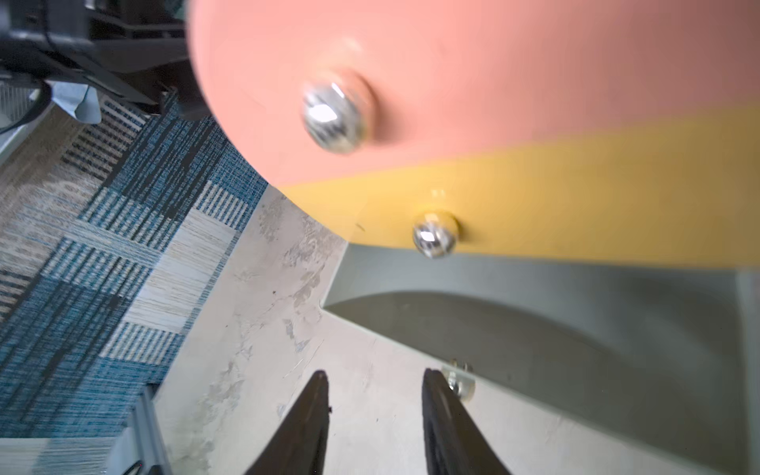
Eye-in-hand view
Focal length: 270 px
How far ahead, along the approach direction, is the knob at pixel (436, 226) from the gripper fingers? Approx. 3.8 centimeters
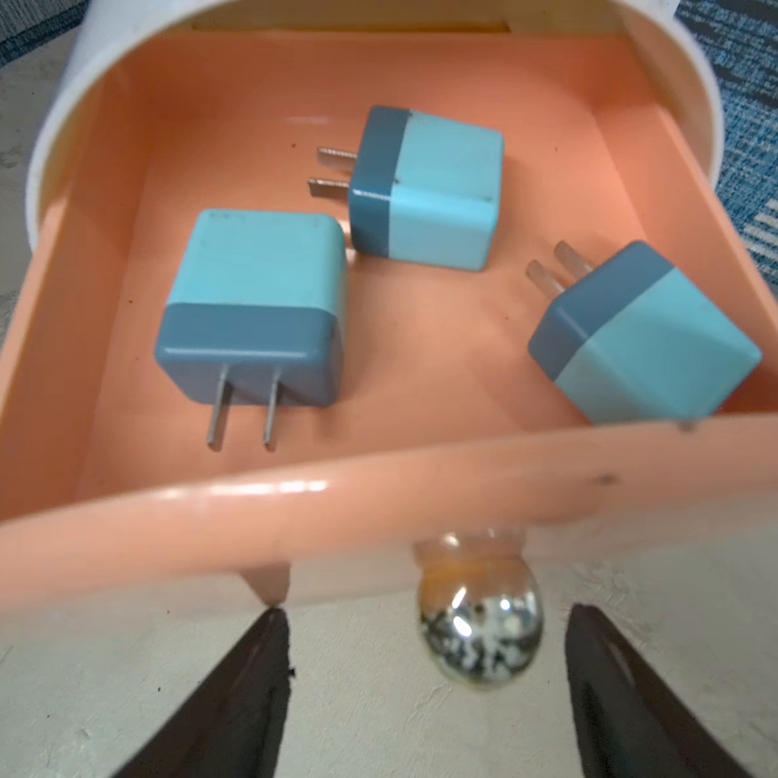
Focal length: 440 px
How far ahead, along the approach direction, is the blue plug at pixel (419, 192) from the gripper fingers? Approx. 6.7 centimeters
